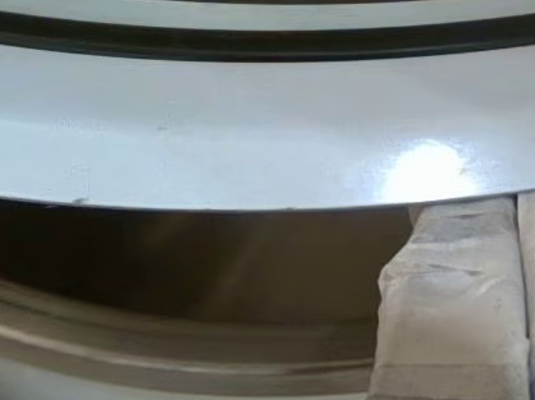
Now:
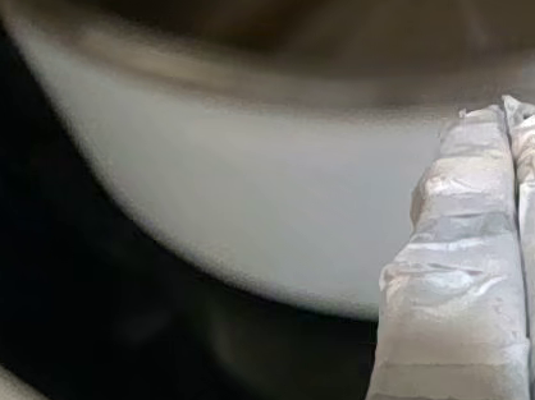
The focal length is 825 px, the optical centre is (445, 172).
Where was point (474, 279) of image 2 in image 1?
moved
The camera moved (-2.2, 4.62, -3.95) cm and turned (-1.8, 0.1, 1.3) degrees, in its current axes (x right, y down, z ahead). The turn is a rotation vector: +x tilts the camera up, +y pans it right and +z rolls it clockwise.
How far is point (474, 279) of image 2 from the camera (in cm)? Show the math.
Match in image 1: it moved, so can't triangulate
Depth: about 9.1 cm
